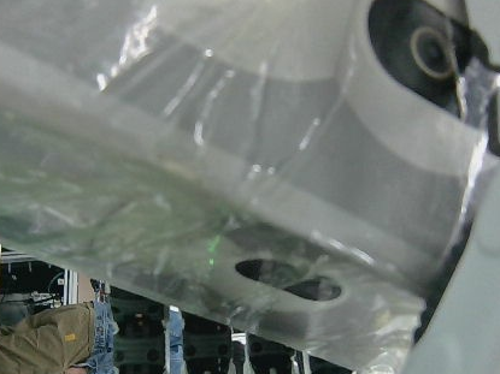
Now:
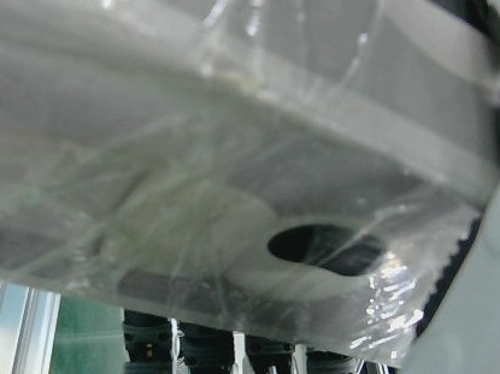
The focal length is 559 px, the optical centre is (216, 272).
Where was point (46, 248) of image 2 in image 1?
moved
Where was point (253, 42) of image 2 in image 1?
moved
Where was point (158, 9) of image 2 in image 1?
moved
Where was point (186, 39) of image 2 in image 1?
moved
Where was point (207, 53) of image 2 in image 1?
moved
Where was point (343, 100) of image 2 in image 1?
moved
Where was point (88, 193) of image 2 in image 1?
moved
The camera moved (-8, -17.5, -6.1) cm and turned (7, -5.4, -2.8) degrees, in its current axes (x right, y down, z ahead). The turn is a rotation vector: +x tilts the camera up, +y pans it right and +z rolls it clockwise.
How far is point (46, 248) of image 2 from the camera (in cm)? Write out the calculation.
Same point in image 1: it moved, so can't triangulate
Estimated depth ≈ 10.9 cm
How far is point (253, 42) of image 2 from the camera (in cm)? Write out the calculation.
Same point in image 1: it moved, so can't triangulate
Estimated depth ≈ 7.8 cm
